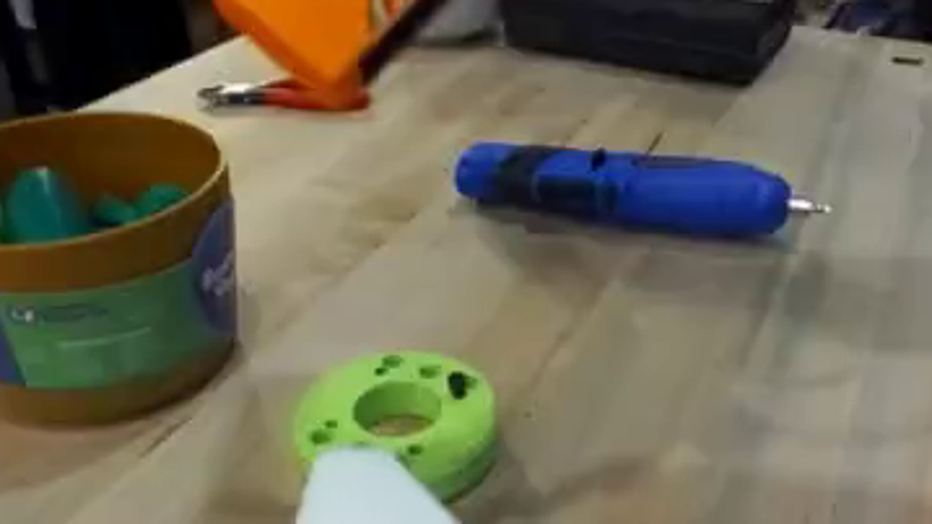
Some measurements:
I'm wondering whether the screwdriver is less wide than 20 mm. No
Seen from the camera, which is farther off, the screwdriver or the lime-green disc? The screwdriver
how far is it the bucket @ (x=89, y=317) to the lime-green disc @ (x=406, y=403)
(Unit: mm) 135 mm
